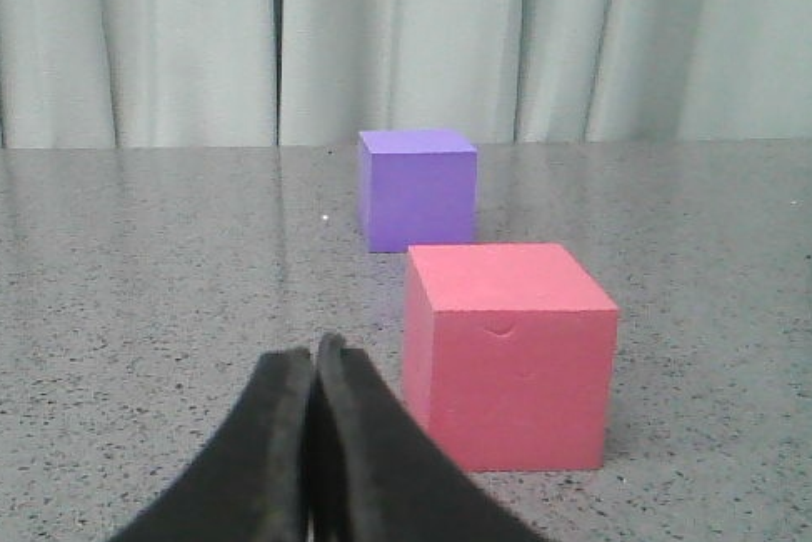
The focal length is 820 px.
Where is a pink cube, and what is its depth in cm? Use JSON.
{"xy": [512, 327], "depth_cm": 26.1}
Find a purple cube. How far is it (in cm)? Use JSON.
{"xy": [416, 172], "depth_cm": 45.8}
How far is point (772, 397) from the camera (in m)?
0.32
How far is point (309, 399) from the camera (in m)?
0.10
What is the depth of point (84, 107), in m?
0.71
